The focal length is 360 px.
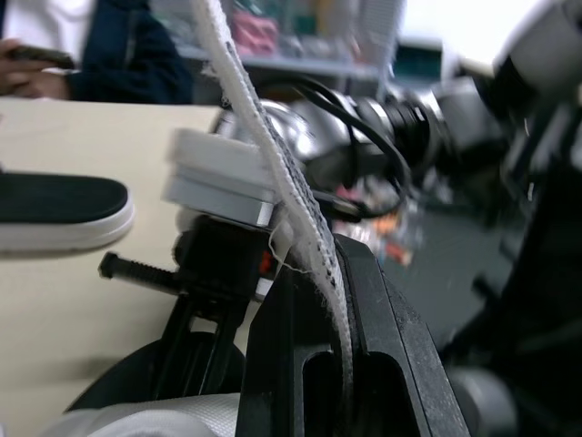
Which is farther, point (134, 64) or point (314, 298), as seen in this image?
point (134, 64)

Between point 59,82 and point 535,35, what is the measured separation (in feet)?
2.92

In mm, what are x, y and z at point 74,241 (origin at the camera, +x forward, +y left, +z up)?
(272, 167, -18)

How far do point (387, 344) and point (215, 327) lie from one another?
0.14m

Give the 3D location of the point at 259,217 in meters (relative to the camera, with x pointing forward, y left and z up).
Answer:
(0.129, 0.012, 0.001)

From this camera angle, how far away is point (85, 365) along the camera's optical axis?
0.20 metres

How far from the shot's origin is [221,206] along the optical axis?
0.13m

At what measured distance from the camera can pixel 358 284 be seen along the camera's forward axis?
0.222ft

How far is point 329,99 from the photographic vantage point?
0.726ft

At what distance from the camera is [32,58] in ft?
2.39

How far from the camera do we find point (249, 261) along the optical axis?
16.6cm

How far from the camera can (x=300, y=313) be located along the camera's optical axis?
63 millimetres

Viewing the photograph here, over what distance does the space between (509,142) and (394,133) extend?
0.09 meters

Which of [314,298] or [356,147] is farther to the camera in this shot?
[356,147]

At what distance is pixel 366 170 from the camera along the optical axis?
0.826 feet

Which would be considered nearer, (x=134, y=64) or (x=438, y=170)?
(x=438, y=170)

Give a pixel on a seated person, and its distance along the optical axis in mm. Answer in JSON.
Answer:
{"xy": [83, 55], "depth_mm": 848}
